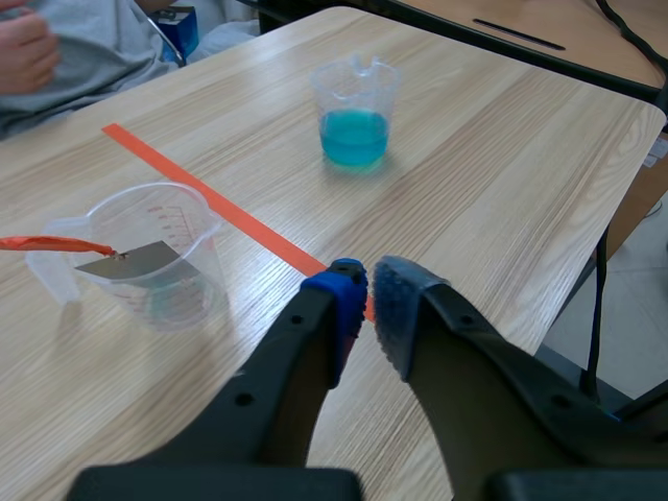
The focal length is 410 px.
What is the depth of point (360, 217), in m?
0.41
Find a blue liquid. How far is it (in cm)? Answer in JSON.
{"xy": [353, 135], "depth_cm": 42.4}
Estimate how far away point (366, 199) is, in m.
0.43
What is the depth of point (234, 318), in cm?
33.1
